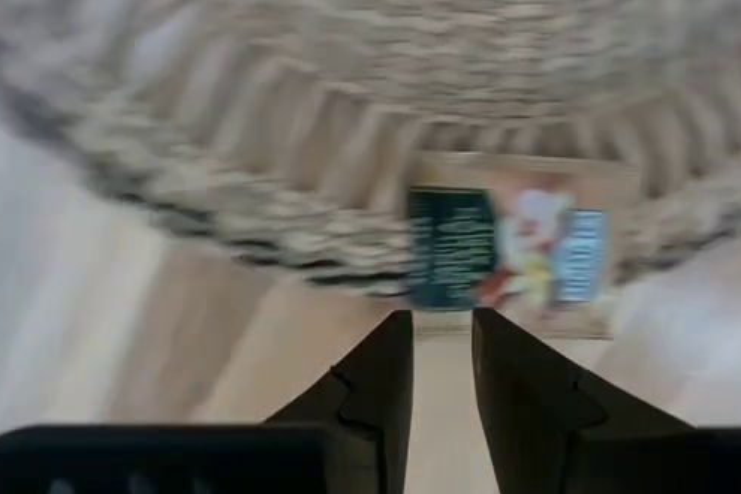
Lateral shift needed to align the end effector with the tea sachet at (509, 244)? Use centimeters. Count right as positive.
2.8
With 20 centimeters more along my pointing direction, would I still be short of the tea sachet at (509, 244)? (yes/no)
no
